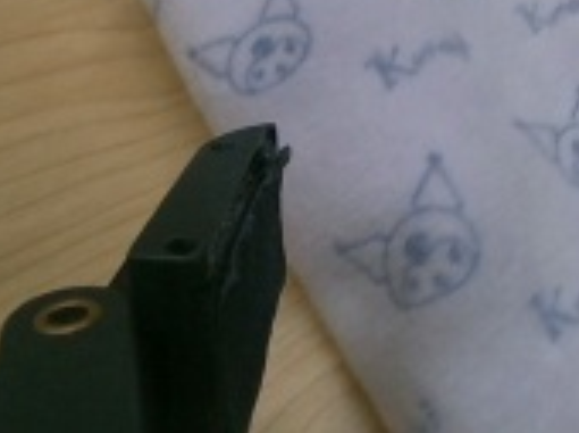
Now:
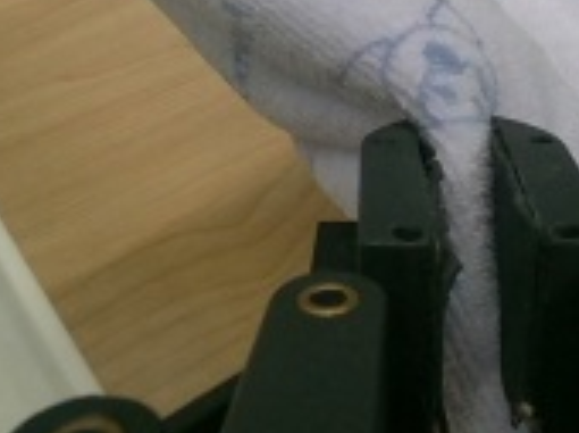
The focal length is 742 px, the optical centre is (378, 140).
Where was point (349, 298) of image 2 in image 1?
on the gripper
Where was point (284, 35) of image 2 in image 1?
moved
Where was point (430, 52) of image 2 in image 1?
moved
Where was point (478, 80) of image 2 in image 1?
moved
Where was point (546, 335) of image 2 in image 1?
on the gripper
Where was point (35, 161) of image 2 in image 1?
out of view
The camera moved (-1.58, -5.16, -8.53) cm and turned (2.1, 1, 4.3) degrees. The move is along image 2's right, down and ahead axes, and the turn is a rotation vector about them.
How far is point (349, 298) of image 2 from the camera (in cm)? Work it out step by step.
In image 1: it moves with the camera, so can't triangulate
Depth by eye: about 7.0 cm
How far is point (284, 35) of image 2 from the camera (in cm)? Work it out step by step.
In image 1: it moved, so can't triangulate
Depth by eye: about 11.6 cm
